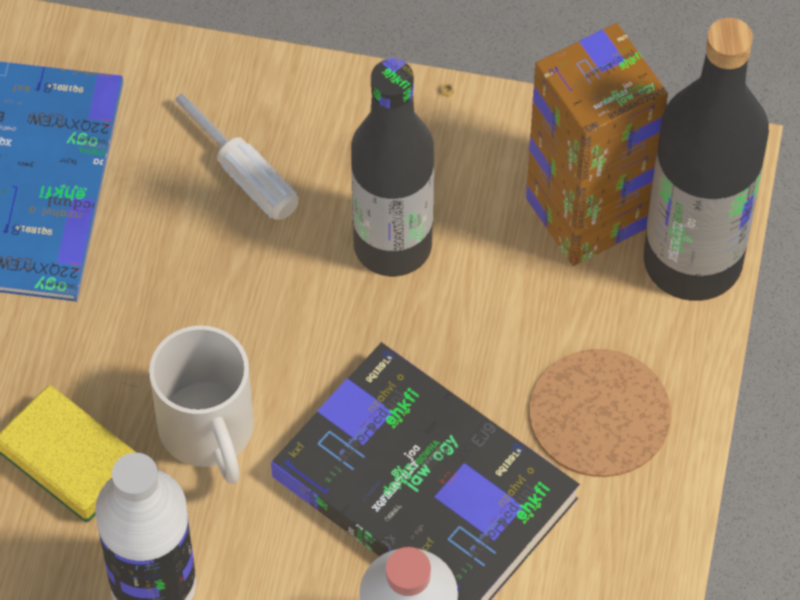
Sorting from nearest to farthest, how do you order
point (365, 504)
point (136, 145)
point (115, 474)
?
1. point (115, 474)
2. point (365, 504)
3. point (136, 145)

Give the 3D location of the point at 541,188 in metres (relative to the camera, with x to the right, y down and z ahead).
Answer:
(0.106, -0.083, 2.356)

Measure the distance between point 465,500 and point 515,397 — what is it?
0.346 feet

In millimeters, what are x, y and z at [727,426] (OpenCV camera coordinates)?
(240, 93, 2311)

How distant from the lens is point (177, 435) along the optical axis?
2.26 m

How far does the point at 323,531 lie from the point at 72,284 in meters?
0.27

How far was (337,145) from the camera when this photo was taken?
242.7 cm

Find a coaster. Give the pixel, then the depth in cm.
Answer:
[600, 413], 231.2 cm

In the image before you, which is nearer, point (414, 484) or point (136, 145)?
point (414, 484)

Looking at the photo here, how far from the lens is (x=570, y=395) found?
231.9 cm

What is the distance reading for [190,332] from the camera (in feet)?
7.39

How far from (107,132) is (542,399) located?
0.40 meters

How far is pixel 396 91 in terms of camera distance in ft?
7.14

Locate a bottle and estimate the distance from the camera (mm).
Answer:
(707,173), 2200 mm

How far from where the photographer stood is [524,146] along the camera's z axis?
2.43 metres

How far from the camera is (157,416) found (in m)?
2.27

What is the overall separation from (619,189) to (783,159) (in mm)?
954

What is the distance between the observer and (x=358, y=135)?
2.25m
